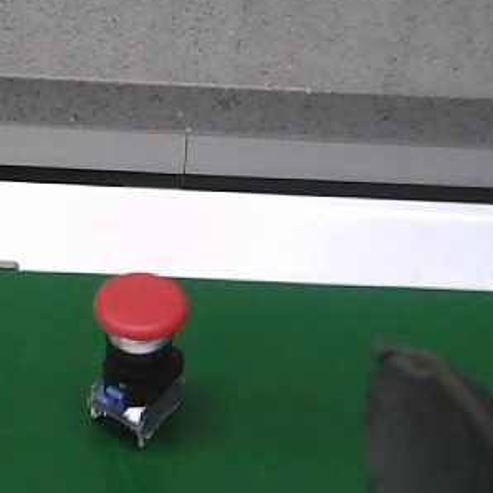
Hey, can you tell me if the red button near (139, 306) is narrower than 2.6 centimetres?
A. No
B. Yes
A
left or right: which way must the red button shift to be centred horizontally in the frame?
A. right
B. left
A
